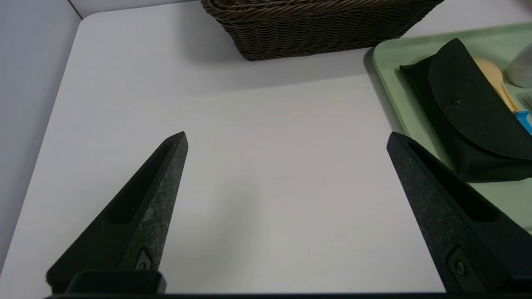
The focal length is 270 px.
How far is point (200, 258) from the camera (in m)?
0.255
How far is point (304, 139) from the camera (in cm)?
31.0
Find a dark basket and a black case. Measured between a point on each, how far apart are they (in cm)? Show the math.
Dark basket: pixel (315, 28), depth ≈ 31.6 cm
Black case: pixel (465, 108), depth ≈ 27.8 cm
Difference in the image plane ≈ 18.0 cm
Depth difference = 31.6 - 27.8 = 3.8 cm
Straight-line distance = √(difference in the image plane² + depth difference²) = √(18.0² + 3.8²) = 18.4 cm
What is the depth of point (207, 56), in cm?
38.3
